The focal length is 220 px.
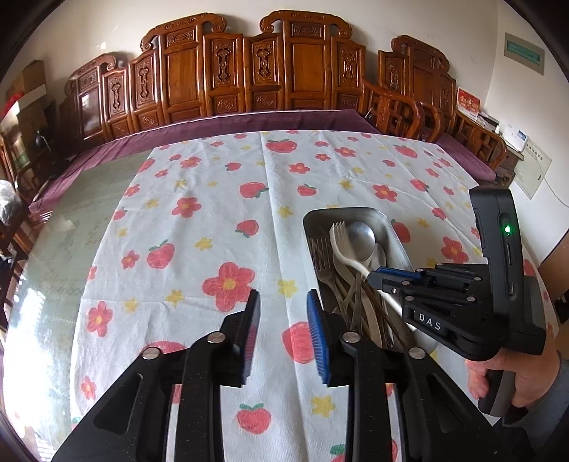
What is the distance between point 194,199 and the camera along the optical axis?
0.38m

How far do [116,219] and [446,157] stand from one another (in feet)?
3.19

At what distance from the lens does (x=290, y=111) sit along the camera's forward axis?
1.02m

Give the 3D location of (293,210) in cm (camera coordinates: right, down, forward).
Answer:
(1.5, -5.2, 35.9)

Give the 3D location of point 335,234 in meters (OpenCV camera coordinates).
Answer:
(0.065, -0.009, 0.276)

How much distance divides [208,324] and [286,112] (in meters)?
1.10

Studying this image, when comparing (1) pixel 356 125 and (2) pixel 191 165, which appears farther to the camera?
(1) pixel 356 125

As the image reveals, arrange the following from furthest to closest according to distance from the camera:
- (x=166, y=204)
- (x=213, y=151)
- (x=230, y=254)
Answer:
(x=213, y=151) → (x=166, y=204) → (x=230, y=254)

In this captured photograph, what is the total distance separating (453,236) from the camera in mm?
334

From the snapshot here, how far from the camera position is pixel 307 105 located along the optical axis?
3.485 ft

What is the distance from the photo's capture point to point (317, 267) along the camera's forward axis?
0.27m

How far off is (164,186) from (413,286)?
1.534 feet

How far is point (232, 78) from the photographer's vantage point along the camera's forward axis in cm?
91.9

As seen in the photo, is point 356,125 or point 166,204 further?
point 356,125

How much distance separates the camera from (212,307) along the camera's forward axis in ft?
0.82

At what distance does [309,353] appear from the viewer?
217mm

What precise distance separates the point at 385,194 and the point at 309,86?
975 mm

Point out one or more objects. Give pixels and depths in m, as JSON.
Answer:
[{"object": "flowered cloth", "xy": [199, 199], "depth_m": 0.377}]
